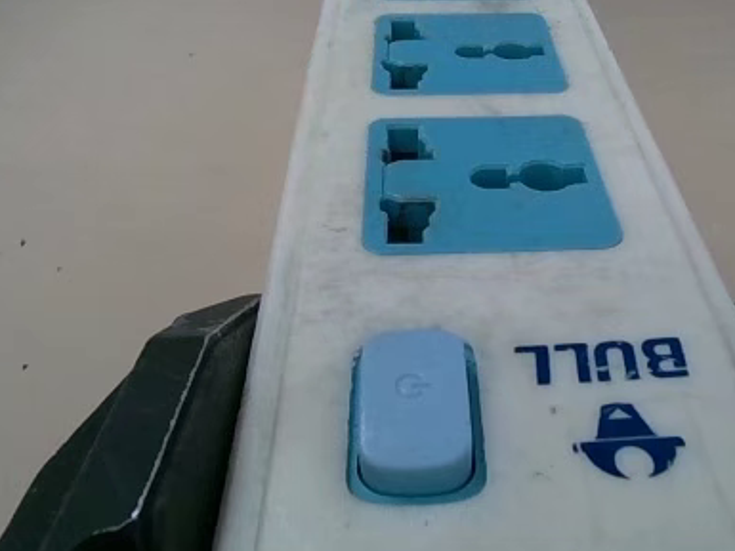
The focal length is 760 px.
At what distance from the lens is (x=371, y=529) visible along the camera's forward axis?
0.211 feet

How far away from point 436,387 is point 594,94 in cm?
6.7

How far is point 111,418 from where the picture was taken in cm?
6.7

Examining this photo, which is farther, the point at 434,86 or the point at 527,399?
the point at 434,86

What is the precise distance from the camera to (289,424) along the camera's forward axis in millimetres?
72

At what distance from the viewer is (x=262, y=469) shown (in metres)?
0.07

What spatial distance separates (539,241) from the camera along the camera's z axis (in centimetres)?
8.9

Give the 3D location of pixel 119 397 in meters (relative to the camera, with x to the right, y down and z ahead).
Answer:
(-0.022, 0.011, 0.069)

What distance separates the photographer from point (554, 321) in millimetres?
79

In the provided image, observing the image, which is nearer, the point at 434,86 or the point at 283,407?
the point at 283,407

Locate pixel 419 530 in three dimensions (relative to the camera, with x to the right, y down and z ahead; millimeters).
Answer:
(4, 22, 64)

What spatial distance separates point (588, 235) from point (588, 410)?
2.7 centimetres

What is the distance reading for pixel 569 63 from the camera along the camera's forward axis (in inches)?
4.86

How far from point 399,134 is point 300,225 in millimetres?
25

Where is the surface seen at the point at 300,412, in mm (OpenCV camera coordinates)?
(-6, 13, 73)

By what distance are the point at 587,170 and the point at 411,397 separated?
0.05m

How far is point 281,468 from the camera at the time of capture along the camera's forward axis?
69mm

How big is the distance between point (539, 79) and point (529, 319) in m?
0.06

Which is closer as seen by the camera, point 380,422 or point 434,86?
point 380,422

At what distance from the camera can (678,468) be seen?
0.07 metres

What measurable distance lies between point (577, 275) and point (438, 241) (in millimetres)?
17
